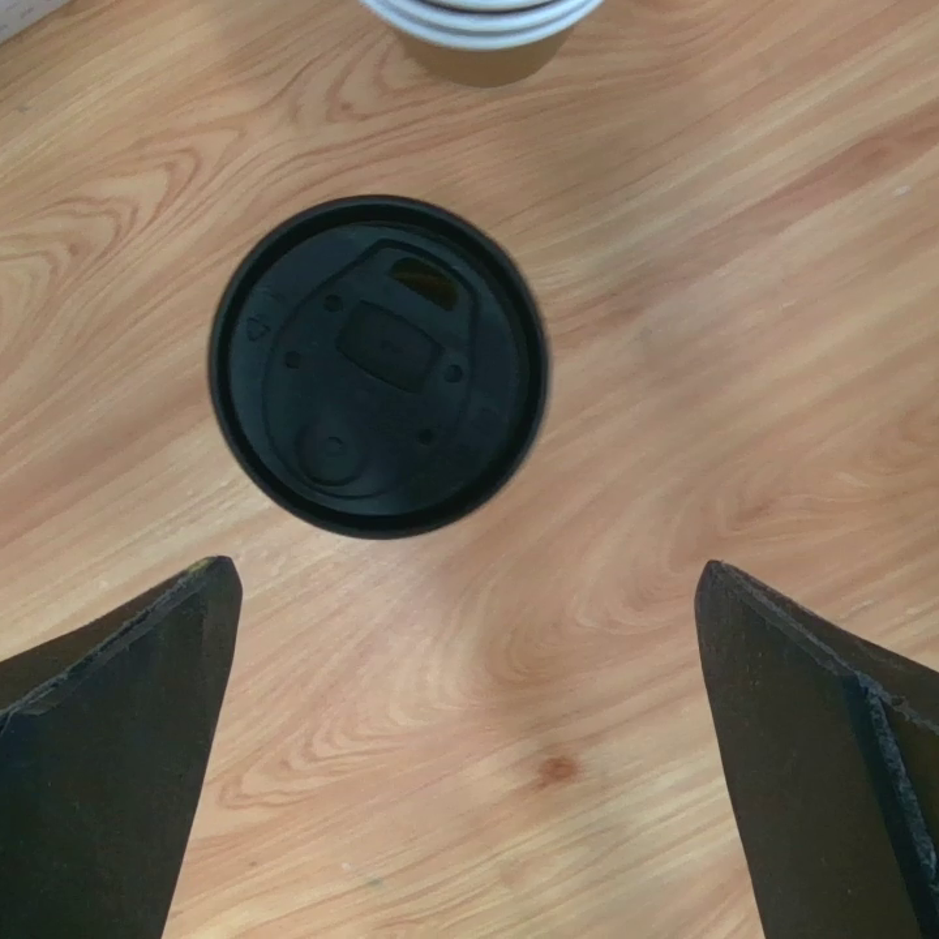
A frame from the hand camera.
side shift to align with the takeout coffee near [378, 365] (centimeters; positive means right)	-2.3
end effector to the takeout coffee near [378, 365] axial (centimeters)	7.6
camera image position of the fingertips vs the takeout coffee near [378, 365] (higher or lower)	lower
